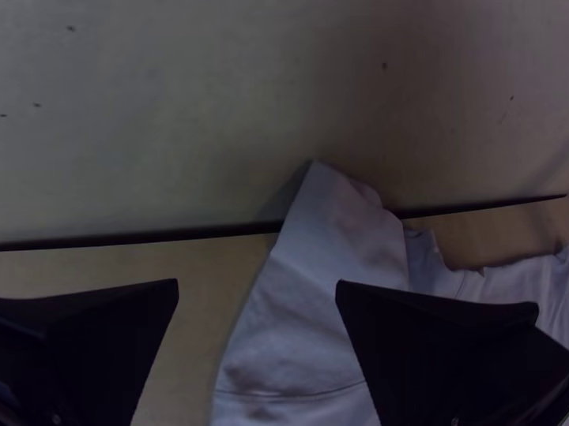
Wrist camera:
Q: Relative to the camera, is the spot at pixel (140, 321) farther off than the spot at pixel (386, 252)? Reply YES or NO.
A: NO
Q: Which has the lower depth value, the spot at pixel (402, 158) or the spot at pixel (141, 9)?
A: spot at pixel (141, 9)
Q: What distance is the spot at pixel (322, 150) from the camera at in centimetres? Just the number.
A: 18.5
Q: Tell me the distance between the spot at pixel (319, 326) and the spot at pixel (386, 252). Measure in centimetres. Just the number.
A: 8.2
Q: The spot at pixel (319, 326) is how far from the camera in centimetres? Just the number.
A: 20.0
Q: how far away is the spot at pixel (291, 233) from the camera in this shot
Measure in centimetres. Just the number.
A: 21.6
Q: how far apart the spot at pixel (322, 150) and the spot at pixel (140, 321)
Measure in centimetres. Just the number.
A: 15.5
